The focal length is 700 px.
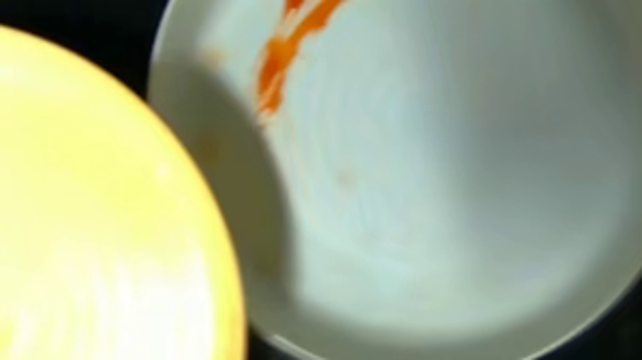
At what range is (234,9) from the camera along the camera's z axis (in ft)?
0.81

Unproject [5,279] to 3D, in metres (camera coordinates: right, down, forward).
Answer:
(-0.107, 0.035, 0.255)

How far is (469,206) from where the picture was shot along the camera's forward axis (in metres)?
0.25

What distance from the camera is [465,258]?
25.0cm

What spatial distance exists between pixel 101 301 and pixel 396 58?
5.31 inches

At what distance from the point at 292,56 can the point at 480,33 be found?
68mm

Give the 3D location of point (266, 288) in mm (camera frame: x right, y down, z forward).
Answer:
(-18, 39, 251)

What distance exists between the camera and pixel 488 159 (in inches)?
9.86

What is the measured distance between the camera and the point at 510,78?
0.25 metres

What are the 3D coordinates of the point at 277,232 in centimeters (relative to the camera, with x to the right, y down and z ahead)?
(-1.5, 1.9, 25.5)

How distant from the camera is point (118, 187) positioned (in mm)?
245

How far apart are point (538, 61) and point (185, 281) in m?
0.15

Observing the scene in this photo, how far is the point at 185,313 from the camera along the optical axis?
253mm

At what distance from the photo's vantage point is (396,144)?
0.25 metres

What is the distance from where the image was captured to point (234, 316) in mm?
244

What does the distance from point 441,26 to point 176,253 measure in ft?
0.41

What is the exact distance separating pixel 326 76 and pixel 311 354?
3.90 inches

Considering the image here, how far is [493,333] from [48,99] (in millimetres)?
170
